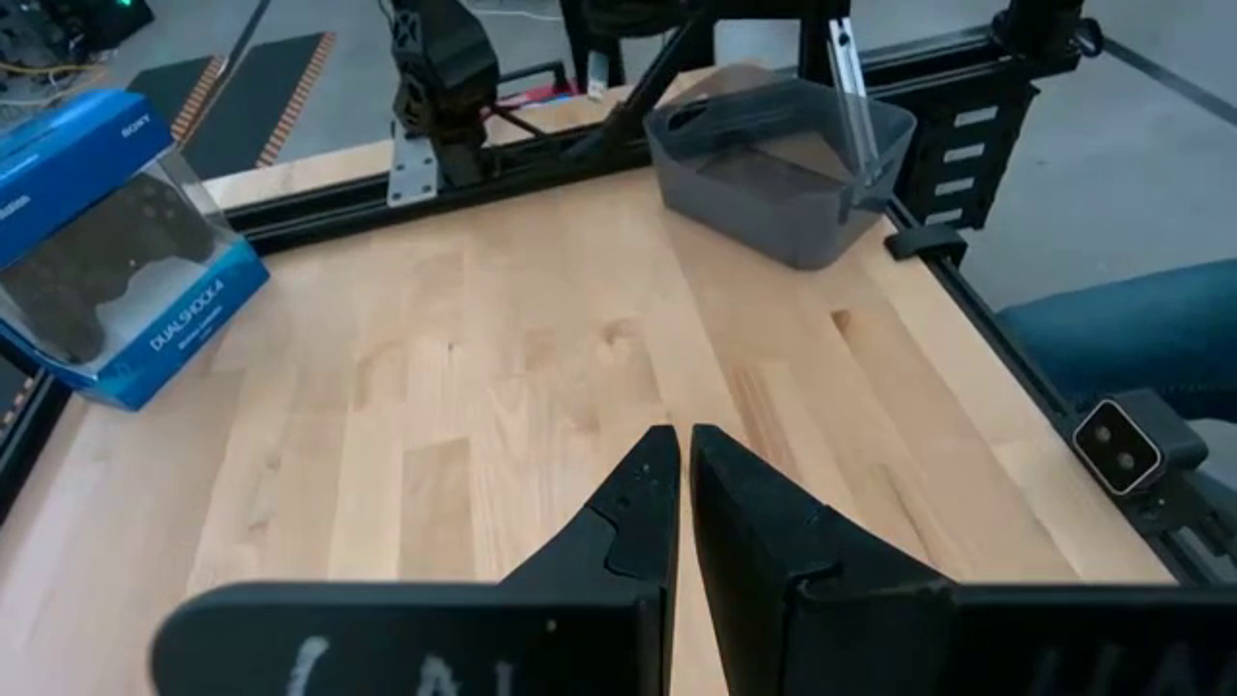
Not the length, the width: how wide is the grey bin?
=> 21.5 centimetres
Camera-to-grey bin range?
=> 59.5 centimetres
